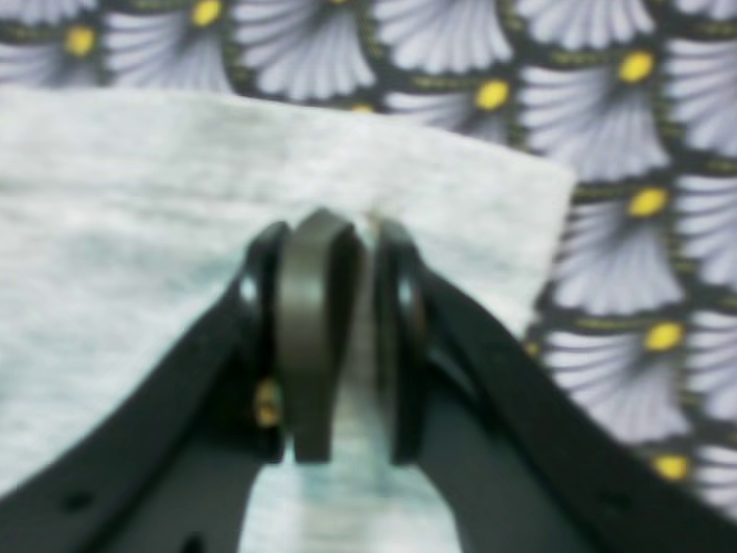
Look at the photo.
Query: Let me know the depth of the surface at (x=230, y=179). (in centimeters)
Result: Roughly 12.2 centimeters
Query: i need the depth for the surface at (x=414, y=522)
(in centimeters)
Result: Roughly 12.3 centimeters
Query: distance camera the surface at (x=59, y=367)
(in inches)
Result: Roughly 4.9 inches
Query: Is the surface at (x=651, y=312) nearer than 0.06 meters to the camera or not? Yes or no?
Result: No
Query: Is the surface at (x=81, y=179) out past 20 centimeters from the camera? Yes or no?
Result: No
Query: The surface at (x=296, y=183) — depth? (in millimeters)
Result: Roughly 122 millimeters
